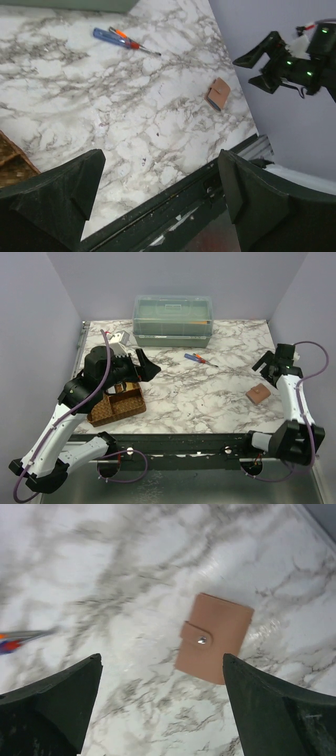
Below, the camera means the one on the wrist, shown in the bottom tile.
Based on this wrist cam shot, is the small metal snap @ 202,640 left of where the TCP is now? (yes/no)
No
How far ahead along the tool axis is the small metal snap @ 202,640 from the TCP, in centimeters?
It's 8 centimeters.
